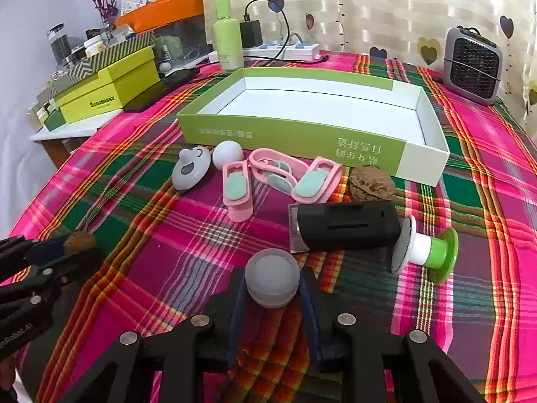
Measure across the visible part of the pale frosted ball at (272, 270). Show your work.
True span: about 3.1 cm
Endpoints: (272, 248), (272, 308)
Apparent span = 308 - 248 = 60 px
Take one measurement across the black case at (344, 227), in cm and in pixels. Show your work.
True span: about 2.7 cm
Endpoints: (343, 203), (345, 249)
Apparent span = sqrt((345 - 343)^2 + (249 - 203)^2) = 46 px
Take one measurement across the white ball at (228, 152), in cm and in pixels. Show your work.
True span: about 2.5 cm
Endpoints: (212, 160), (241, 146)
Apparent span = sqrt((241 - 212)^2 + (160 - 146)^2) = 32 px
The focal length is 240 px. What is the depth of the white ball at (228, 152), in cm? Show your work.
Distance = focal length * true span / apparent span = 240 * 2.5 / 32 = 18.8 cm
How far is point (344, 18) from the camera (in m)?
0.407
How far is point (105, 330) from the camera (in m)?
0.114
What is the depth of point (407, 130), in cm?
21.1
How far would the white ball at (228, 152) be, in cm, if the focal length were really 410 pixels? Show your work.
Distance = focal length * true span / apparent span = 410 * 2.5 / 32 = 32.0 cm
